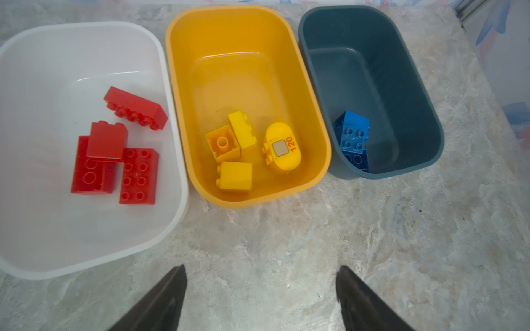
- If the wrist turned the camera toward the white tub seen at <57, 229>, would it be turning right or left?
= left
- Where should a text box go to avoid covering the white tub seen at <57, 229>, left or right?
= right
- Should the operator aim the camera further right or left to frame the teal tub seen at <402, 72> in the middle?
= right
